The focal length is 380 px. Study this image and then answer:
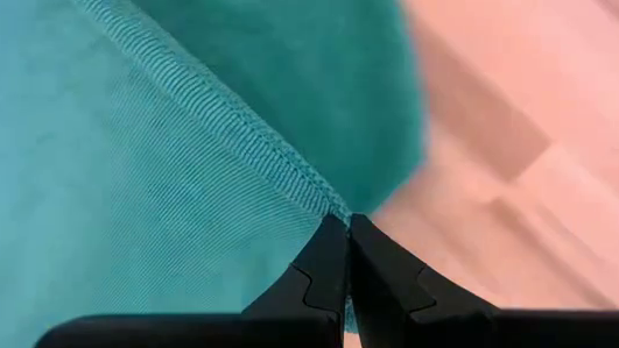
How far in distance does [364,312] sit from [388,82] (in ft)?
0.43

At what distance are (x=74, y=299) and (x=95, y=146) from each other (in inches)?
3.29

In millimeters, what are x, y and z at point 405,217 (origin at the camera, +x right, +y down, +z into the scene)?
(48, 22, 190)

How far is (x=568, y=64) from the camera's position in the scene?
18.3 centimetres

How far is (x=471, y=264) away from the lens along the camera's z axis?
7.26 inches

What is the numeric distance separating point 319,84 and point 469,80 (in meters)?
0.08

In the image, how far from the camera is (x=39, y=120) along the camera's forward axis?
0.20 metres

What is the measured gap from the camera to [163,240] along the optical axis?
0.630 feet

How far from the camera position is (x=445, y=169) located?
0.19m

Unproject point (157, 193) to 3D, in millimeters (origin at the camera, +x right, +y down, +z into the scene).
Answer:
(-76, 10, 190)

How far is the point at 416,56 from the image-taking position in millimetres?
195

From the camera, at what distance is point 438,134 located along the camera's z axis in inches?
7.56

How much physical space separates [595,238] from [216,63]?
20.8 cm

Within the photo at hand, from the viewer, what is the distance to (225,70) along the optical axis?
19.5 centimetres

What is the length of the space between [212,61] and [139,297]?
0.13 meters

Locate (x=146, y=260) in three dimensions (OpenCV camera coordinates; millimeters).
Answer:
(-84, 45, 195)

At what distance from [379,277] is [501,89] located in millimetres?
156

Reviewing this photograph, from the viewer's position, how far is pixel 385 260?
76 mm
